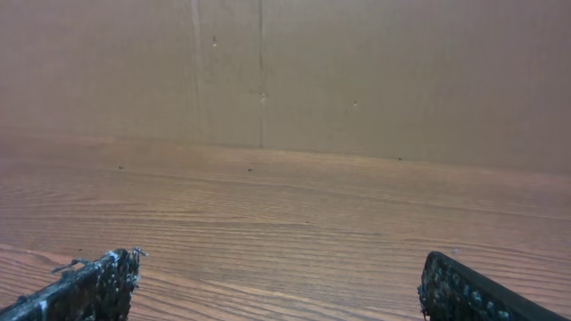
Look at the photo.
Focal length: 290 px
Input: How far is point (x=204, y=16) beyond point (x=451, y=208) as seen from the camera? Round it.
Output: approx. 13 cm
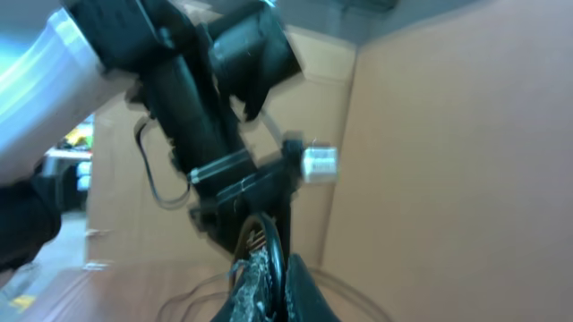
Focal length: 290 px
Input: How far is point (x=363, y=122) beyond point (x=226, y=231) as seen from the camera? Round it.
Output: approx. 66 cm
